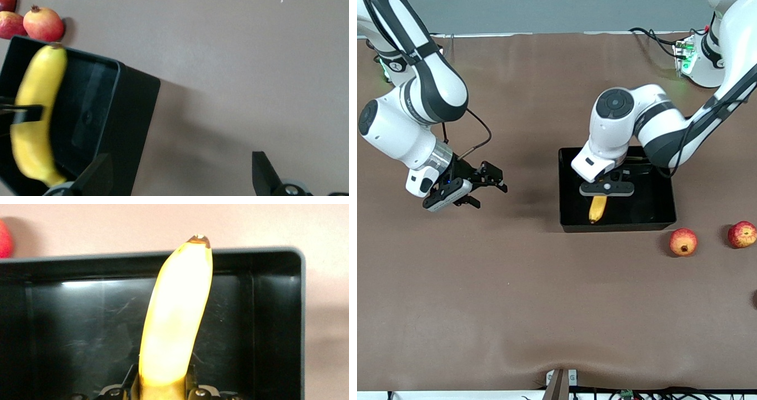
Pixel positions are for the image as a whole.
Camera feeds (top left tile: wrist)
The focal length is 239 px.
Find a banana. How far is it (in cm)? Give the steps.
Pixel: (36, 100)
Endpoints: (38, 180), (39, 49)
Size in pixels = sqrt((39 - 38)^2 + (180 - 49)^2) = 131 px
Actual size: about 20.0 cm
Depth = focal length * actual size / size in pixels = 239 * 20.0 / 131 = 36.5 cm
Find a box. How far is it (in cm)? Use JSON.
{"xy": [133, 107], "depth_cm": 33.4}
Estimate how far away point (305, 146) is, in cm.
27.9
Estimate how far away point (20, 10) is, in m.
0.691
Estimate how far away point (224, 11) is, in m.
0.366
